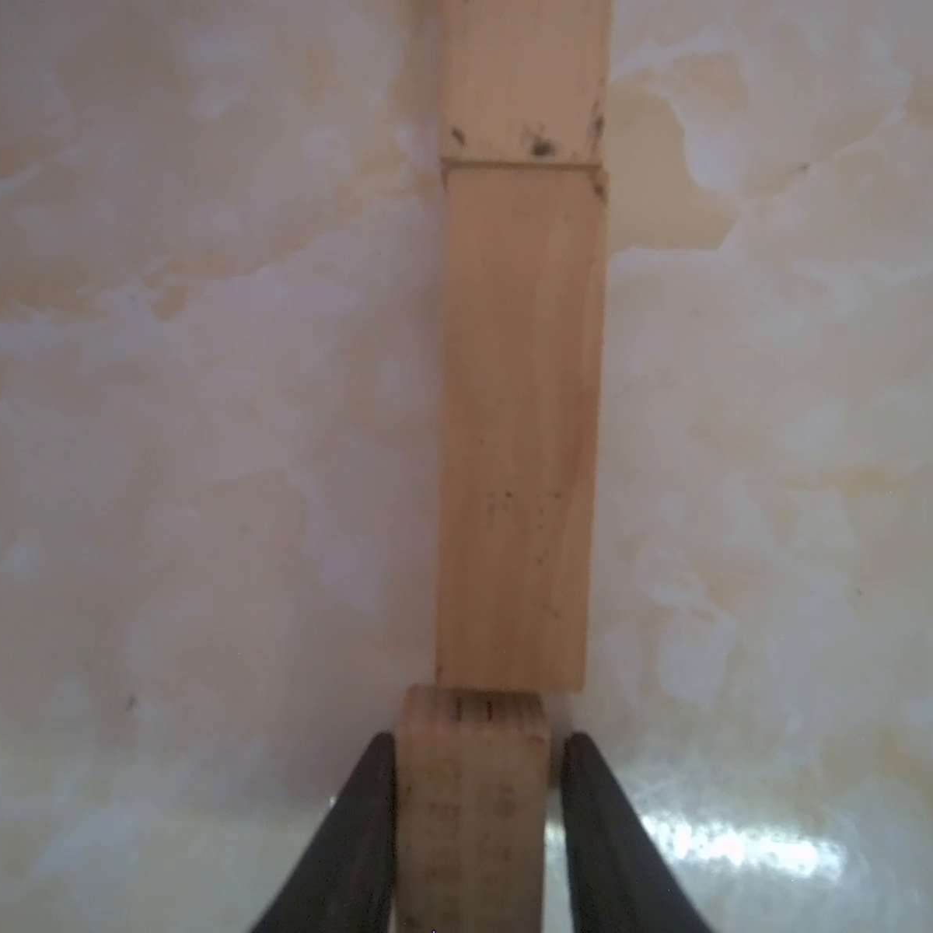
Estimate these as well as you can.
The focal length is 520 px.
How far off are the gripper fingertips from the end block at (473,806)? About 1.6 centimetres.
